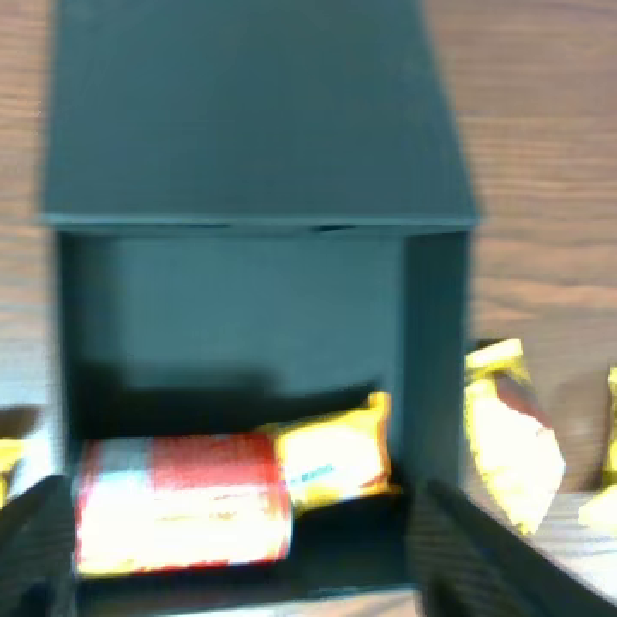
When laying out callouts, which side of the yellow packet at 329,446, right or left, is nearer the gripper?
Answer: Left
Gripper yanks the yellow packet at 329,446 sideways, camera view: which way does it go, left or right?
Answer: Left
